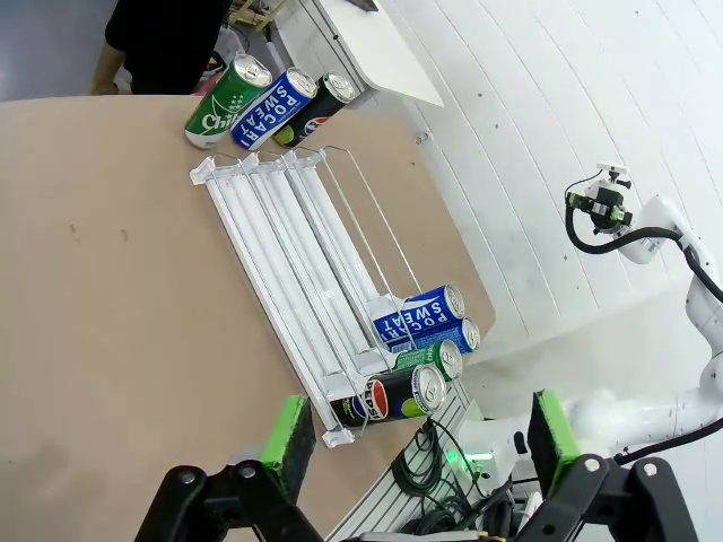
- point 240,120 depth value (cm): 52.2
- estimated depth of point 61,105 (cm): 34.7
- proximity winner point 72,263 vs point 342,78: point 72,263
- point 175,131 depth (cm): 46.7
- point 18,242 distance to camera (cm): 28.1
- camera-to-point 459,398 distance (cm): 101.9
- real distance point 175,131 to point 18,242 (cm): 25.3
- direct distance point 240,120–point 72,263 (cm): 30.4
